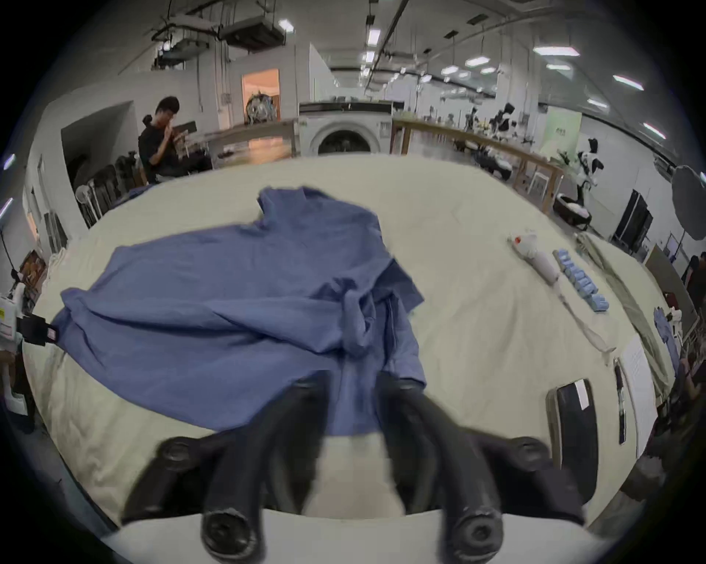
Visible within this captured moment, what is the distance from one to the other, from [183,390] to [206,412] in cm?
3.6

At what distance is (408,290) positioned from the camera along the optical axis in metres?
0.212

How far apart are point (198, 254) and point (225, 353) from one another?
8.58 inches

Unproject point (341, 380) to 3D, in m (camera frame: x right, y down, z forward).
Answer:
(-0.008, 0.070, 0.136)

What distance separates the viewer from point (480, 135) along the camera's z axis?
1.057 m

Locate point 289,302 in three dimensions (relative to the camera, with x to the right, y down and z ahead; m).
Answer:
(-0.058, 0.018, 0.185)

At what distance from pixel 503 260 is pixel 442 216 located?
0.147 metres

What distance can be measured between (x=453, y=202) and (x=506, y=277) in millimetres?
247

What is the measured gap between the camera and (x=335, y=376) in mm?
139

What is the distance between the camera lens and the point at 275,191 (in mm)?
330

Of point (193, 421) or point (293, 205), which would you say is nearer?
point (193, 421)

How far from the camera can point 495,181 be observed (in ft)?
2.151

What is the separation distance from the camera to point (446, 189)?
49.4 centimetres

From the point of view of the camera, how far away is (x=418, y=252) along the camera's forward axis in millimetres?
291

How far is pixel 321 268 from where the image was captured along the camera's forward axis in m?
0.256

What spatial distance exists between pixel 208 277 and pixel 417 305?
0.276 m

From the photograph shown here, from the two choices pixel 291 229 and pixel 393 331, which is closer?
pixel 393 331

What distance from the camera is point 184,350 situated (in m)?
0.170

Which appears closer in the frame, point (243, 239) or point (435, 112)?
point (243, 239)

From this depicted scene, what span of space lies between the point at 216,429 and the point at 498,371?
0.269 metres

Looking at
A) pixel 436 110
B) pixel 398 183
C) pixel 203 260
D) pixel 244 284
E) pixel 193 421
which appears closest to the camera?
pixel 193 421

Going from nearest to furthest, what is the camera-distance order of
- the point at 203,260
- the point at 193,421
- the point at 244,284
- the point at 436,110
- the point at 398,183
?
the point at 193,421 → the point at 244,284 → the point at 203,260 → the point at 398,183 → the point at 436,110

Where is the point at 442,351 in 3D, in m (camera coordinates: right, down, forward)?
(0.087, 0.068, 0.185)
